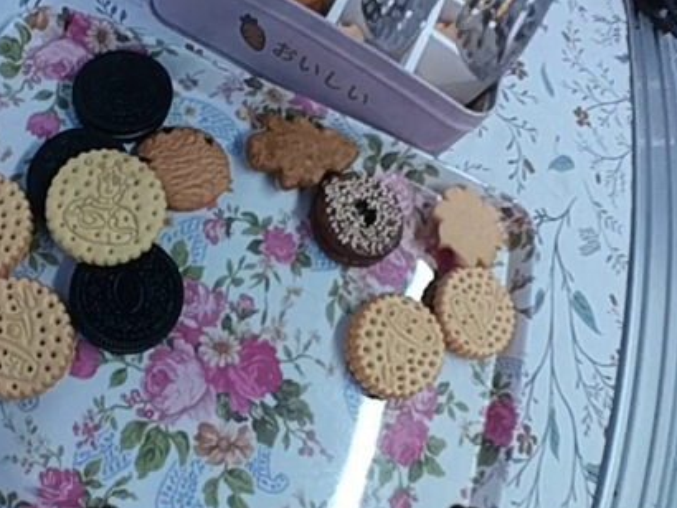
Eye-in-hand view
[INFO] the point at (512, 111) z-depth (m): 0.352
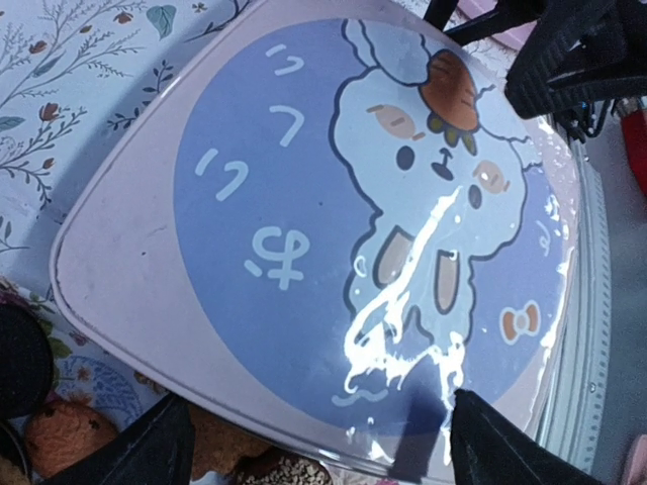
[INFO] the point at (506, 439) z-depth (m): 0.062
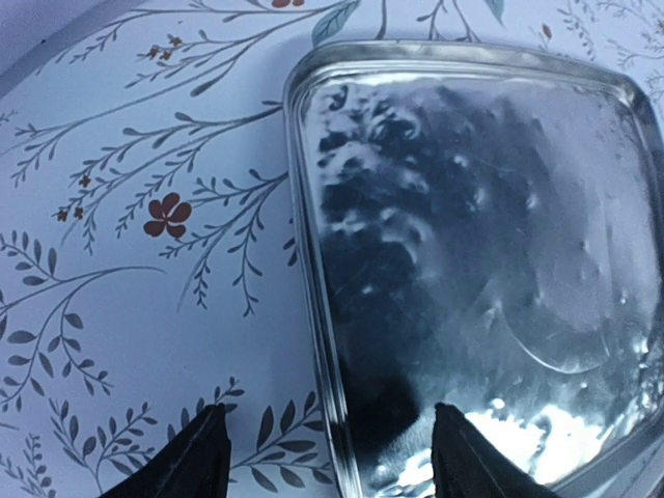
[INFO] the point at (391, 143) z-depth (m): 0.110
